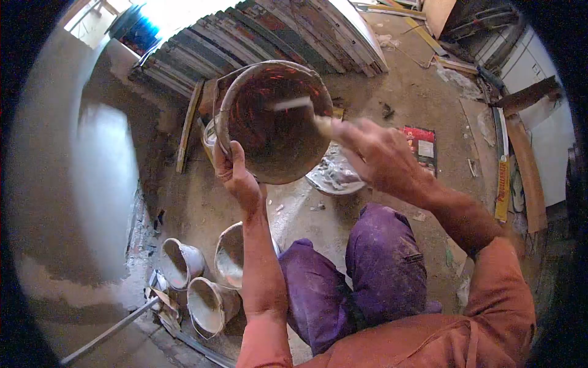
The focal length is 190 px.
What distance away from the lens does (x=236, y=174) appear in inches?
11.90

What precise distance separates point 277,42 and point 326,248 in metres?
0.934

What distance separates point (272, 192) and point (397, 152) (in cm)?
64.4

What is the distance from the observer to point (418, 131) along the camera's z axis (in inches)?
25.52

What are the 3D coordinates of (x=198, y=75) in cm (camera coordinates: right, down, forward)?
(-56.4, -68.9, 87.9)

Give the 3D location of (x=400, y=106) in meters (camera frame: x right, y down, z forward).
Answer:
(0.503, -0.385, 0.710)

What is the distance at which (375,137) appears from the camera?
225 millimetres

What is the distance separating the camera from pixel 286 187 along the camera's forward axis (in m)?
0.806

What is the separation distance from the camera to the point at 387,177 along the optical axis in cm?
23.1

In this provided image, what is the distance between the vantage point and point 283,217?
0.769 meters

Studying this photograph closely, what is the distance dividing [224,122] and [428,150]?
75.4cm

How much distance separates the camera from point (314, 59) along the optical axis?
0.747 m

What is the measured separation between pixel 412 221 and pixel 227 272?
716 millimetres

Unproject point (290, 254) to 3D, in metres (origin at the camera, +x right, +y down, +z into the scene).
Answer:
(-0.003, 0.138, 0.390)

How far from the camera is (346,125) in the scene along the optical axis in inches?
9.69

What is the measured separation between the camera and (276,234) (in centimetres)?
76.7
